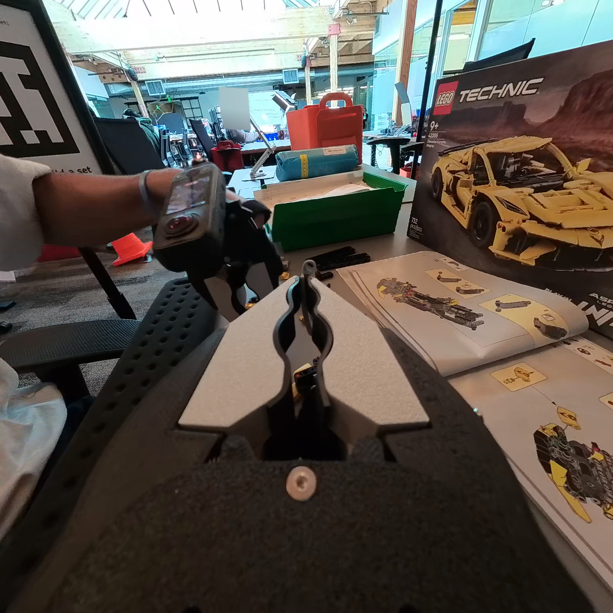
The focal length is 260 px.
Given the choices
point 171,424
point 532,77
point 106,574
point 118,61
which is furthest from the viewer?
point 118,61

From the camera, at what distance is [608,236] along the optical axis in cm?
26.7

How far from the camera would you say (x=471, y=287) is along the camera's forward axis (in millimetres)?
375

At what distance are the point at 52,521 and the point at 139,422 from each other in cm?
19.9

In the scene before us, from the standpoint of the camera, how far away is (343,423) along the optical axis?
0.069 metres

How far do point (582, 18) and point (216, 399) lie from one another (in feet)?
17.882

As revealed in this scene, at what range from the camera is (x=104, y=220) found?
0.300m

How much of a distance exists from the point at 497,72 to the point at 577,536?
1.581 feet

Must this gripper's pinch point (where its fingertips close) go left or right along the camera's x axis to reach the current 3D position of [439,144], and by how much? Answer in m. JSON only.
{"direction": "right", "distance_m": 0.225}

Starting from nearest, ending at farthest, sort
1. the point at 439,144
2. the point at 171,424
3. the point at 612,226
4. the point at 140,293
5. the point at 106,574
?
the point at 106,574 → the point at 171,424 → the point at 612,226 → the point at 439,144 → the point at 140,293

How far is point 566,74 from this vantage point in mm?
271

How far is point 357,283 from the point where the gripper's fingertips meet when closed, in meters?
0.284

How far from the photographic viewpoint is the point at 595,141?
0.855 ft

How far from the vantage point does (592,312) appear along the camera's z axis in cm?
29.4

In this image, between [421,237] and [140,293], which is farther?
[140,293]

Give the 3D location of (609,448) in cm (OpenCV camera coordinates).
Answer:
(23.0, 10.8, 19.5)

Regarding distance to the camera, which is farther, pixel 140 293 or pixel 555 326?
pixel 140 293

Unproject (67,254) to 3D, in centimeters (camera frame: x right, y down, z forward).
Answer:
(-232.5, -50.2, 250.3)

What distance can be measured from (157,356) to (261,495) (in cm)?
29.0

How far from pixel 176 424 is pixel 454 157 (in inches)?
20.30

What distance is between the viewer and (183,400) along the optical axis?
70mm

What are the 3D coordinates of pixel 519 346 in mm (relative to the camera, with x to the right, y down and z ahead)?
(220, 41, 265)

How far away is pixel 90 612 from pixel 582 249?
0.437 metres

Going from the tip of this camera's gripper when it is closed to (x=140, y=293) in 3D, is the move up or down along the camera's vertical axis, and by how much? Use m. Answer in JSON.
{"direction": "up", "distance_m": 0.076}

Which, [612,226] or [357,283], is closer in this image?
[612,226]

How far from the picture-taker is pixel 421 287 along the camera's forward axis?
39.5 centimetres

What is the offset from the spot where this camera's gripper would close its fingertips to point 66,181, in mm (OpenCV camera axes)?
(-266, -124, 134)
